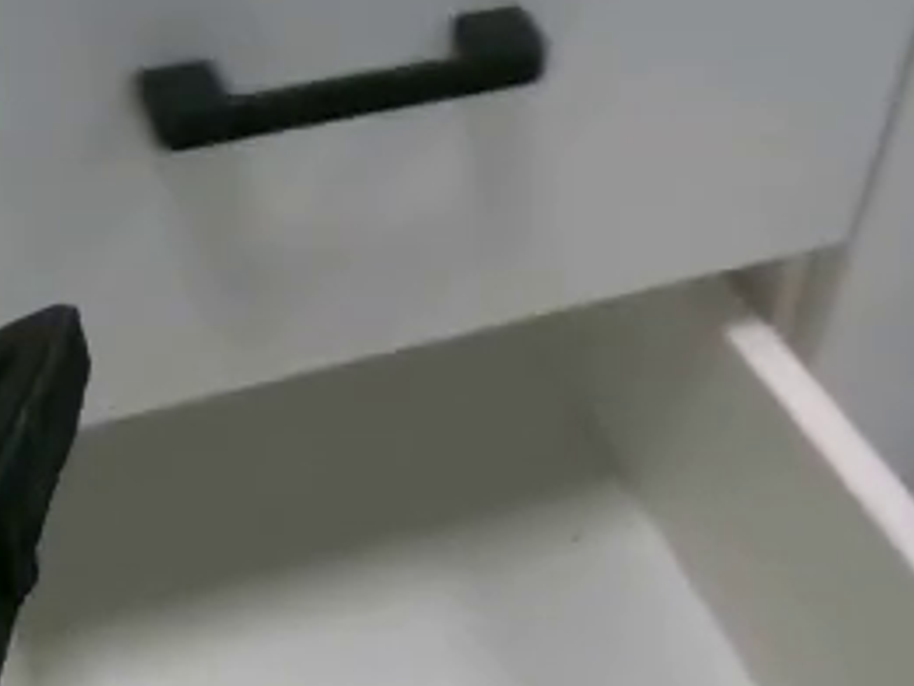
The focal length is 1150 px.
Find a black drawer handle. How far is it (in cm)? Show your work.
Location: (197, 117)
Edges: (144, 113), (545, 43)
Span in pixels = sqrt((545 - 144)**2 + (113 - 43)**2) = 407 px
Real span ~ 10.2 cm
Distance = focal length * real span / span in pixels = 1150 * 10.2 / 407 = 28.8 cm
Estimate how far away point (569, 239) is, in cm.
36.4
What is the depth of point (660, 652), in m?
0.49
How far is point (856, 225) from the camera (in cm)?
41.4
